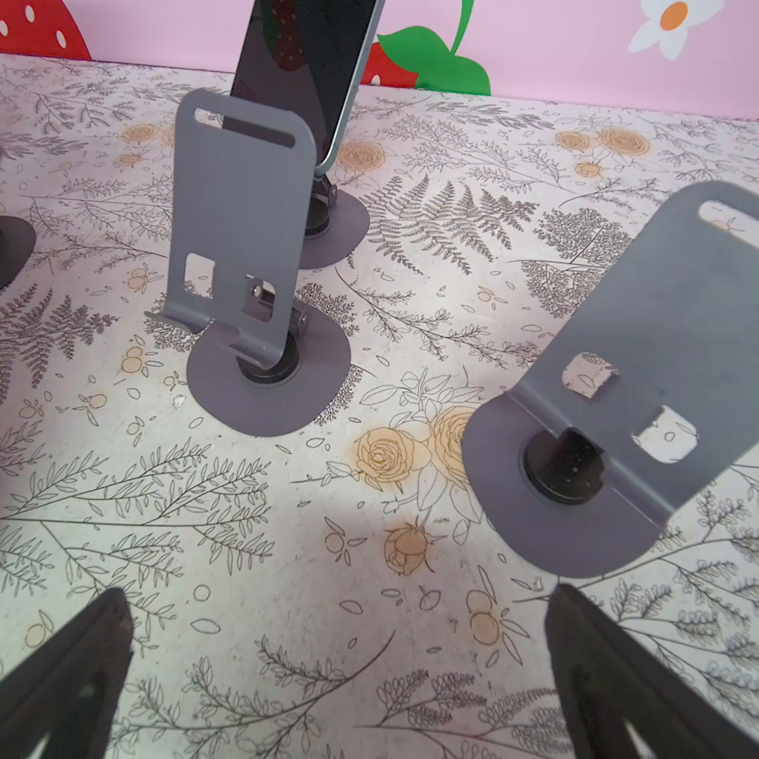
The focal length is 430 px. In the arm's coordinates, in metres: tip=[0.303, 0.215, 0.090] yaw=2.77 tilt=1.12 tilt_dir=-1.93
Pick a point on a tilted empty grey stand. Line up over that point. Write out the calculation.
Tilted empty grey stand: pixel (691, 367)
Where the gripper would land: (338, 653)
Error right in the image ≈ 0.107 m
Error up in the image ≈ 0.059 m
Image right, in the arm's axes = (cos(yaw), sin(yaw)) = (cos(2.77), sin(2.77)) = (-0.932, 0.363)
Image up, in the arm's axes = (-sin(yaw), cos(yaw)) = (-0.363, -0.932)
Move = error right · image right + error up · image up = 0.107 · (-0.932, 0.363) + 0.059 · (-0.363, -0.932) = (-0.121, -0.016) m
Target = tip + move = (0.303, 0.215) + (-0.121, -0.016) = (0.182, 0.199) m
Distance to move = √((-0.121)² + (-0.016)²) = 0.122 m
Lined up before the move (within 0.02 m)? 0.122 ≥ 0.02, so no
